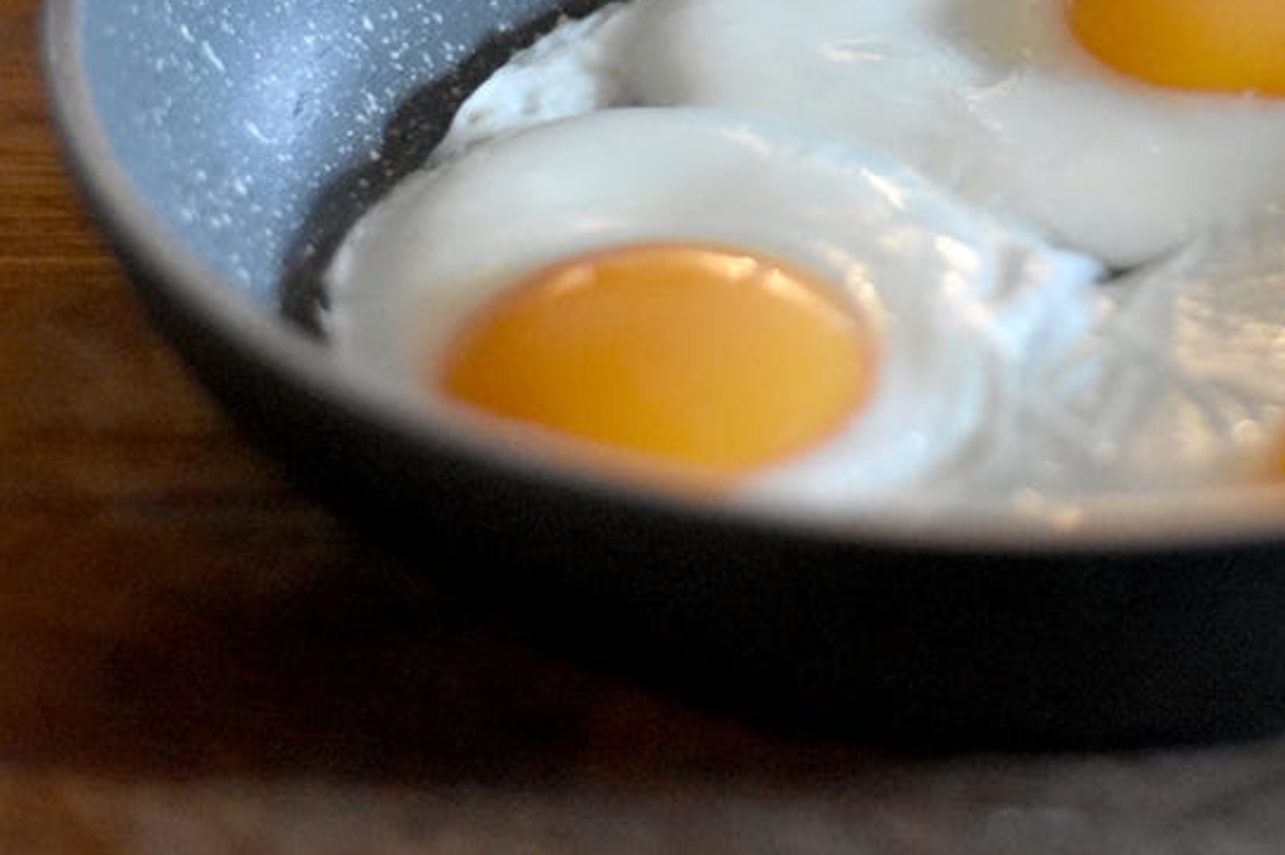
Which of the spot at (1148, 423) and the pan rim @ (1148, 516) is the camera farther from?
1. the pan rim @ (1148, 516) 2. the spot at (1148, 423)
2. the spot at (1148, 423)

How far from the pan rim @ (1148, 516) is the egg yolk @ (666, 359)?
1. 141mm 2. 78mm
2. 78mm

How far off is the egg yolk @ (666, 359) from whoever took this picture?
1. 416mm 2. 263mm
1. 416mm

Please tell me the depth of the spot at (1027, 597) as seen from the camera.
1. 235mm 2. 358mm
2. 358mm

From this vantage point, how far off is the spot at (312, 407)?
1. 367mm 2. 194mm
1. 367mm

What's the depth of the spot at (737, 545) in this frame?
1. 117mm 2. 619mm 3. 355mm 4. 204mm
3. 355mm

Report the point-to-point distance between the spot at (312, 407) and the spot at (1148, 423).
1. 283mm 2. 91mm 3. 160mm 4. 500mm
2. 91mm

